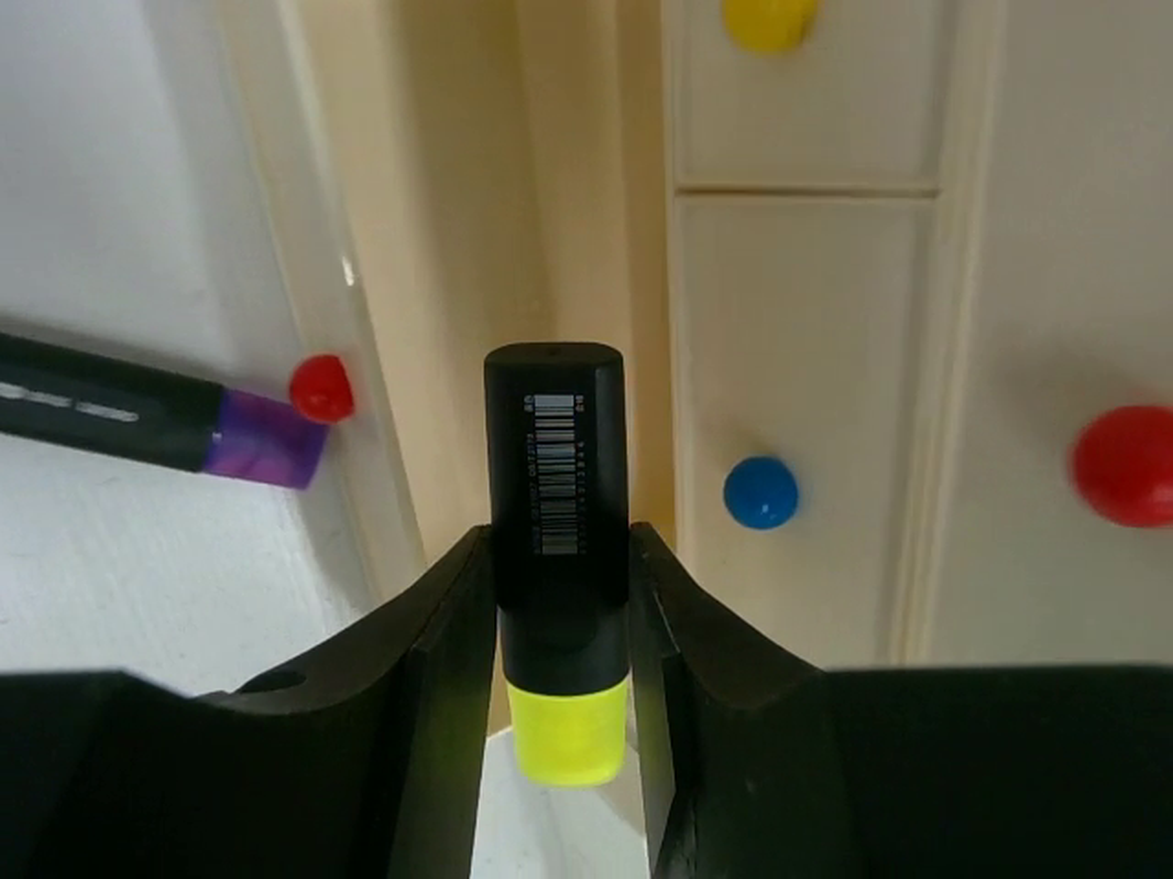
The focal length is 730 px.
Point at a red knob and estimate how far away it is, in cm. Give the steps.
Pixel: (1122, 456)
Edges: (1121, 407), (1121, 524)
Span in pixels = 524 − 407 = 117 px
True span ≈ 1.8 cm
Depth = focal length × true span / span in pixels = 730 × 1.8 / 117 = 11.2 cm
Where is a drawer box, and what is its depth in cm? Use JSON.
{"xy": [796, 288], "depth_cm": 16.5}
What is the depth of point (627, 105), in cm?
26.5
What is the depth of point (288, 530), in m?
0.24
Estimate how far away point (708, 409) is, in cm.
20.3
